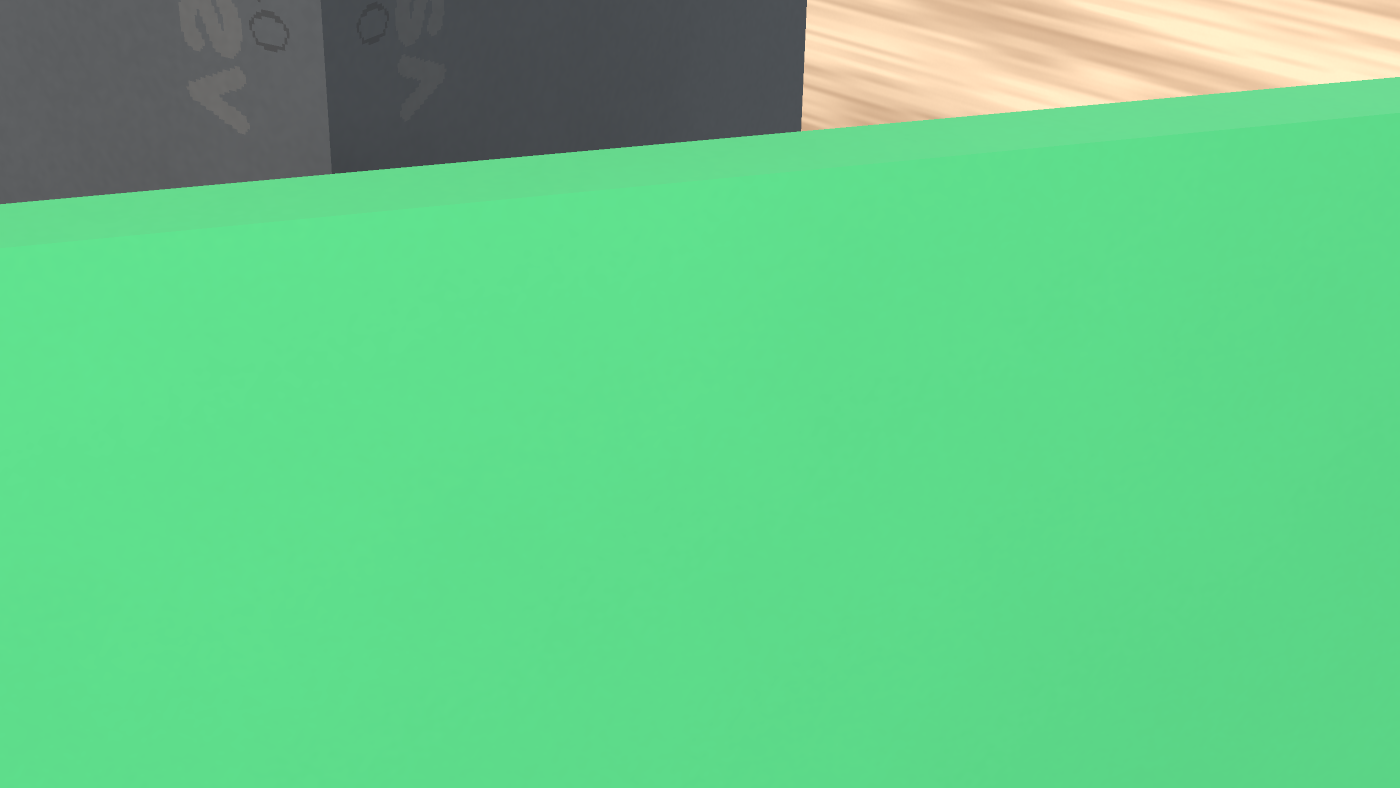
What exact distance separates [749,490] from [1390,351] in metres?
0.051

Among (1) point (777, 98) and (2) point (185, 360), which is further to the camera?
(1) point (777, 98)

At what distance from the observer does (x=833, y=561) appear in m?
0.147

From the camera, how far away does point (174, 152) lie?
0.473 feet

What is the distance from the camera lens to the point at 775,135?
0.453 ft

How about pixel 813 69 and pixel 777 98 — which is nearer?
pixel 777 98

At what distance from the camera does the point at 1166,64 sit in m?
0.629

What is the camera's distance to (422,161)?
0.479 feet

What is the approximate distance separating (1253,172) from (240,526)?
0.240 ft

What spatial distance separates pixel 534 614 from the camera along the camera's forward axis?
5.55 inches

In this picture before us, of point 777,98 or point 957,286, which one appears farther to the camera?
point 777,98

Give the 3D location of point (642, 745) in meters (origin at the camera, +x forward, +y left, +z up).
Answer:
(0.149, 0.004, -0.026)

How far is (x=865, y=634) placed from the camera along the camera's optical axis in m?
0.151

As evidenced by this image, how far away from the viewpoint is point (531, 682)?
14.3cm

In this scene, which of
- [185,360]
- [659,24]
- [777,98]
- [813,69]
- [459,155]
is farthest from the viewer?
[813,69]

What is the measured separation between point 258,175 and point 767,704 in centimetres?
5.3

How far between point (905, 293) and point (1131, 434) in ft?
0.076

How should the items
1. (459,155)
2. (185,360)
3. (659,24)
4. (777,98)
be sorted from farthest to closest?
1. (777,98)
2. (659,24)
3. (459,155)
4. (185,360)

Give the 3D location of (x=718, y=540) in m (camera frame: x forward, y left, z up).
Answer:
(0.143, -0.001, -0.010)

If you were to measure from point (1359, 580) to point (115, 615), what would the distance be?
0.315 ft

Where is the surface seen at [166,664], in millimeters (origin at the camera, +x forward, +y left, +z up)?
(134, 35, -18)

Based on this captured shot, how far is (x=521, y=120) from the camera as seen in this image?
15.6 cm

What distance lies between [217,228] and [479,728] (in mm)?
42
